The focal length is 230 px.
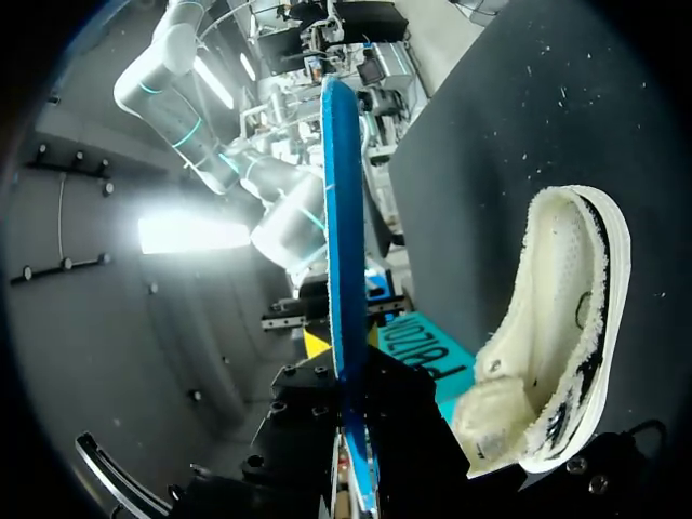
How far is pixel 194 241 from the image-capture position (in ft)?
6.60

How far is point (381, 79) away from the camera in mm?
1332

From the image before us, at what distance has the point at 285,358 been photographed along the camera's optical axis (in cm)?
497.9

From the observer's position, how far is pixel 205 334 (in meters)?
2.71

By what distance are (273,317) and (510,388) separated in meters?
0.21

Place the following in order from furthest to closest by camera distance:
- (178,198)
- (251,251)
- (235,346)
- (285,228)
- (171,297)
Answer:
(251,251) → (235,346) → (178,198) → (171,297) → (285,228)

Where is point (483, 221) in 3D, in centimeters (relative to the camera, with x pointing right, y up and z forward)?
(15.3, 5.6, 24.0)

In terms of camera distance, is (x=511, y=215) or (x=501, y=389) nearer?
(x=501, y=389)

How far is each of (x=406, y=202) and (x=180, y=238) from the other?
2234 millimetres

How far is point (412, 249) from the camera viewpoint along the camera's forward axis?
22.76 inches

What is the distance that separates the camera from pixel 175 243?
1.68 m

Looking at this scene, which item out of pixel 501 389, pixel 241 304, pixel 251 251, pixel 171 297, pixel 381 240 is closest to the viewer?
pixel 501 389

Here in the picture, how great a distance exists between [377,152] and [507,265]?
3.788 feet

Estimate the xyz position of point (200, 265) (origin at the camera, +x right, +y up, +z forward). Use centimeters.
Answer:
(-253.3, 4.2, 310.0)

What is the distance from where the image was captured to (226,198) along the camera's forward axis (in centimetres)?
413.8

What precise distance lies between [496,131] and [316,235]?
0.29 meters

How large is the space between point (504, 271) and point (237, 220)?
5.39m

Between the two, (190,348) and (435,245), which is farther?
(190,348)

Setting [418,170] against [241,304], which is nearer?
[418,170]

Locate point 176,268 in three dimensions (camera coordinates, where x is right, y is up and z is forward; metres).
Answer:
(-2.450, -0.009, 2.416)

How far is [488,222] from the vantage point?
23.2 cm

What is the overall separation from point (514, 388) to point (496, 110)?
241 millimetres

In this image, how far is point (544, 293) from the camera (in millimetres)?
118
